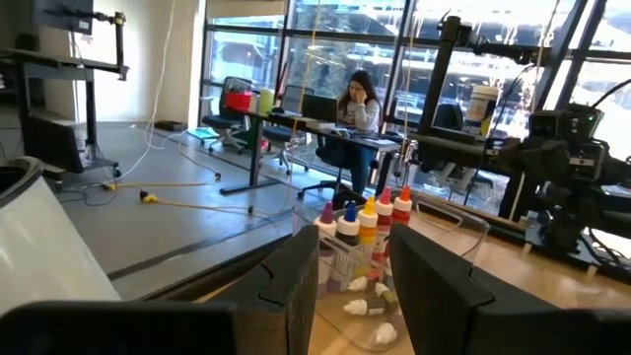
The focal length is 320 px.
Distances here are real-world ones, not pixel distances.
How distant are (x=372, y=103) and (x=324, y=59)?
1103mm

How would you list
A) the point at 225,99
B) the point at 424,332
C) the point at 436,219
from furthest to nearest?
1. the point at 225,99
2. the point at 436,219
3. the point at 424,332

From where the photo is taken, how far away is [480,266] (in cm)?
55.1

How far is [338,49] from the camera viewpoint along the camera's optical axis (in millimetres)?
3311

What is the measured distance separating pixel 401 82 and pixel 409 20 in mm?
520

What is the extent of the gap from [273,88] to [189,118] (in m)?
1.329

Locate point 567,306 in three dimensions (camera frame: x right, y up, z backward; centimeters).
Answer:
(37.0, -18.8, -47.1)

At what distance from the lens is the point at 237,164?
11.557 ft

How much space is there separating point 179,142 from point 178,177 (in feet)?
4.271

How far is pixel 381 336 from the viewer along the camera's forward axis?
329 millimetres

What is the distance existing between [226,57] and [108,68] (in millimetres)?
1742

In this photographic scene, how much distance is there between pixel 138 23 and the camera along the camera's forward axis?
3911 mm

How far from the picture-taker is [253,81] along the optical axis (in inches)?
158.01

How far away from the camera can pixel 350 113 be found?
2.592m

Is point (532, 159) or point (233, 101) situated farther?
point (233, 101)

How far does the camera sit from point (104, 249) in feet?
5.610

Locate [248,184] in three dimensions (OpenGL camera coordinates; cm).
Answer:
(-63.8, -4.3, -292.9)

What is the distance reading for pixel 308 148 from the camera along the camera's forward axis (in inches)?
139.40

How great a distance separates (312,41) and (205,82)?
1797mm

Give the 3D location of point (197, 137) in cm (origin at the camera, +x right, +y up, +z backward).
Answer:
(-159.4, 56.1, -420.4)

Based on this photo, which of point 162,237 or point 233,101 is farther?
point 233,101

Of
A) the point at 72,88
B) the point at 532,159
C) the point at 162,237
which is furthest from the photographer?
the point at 72,88
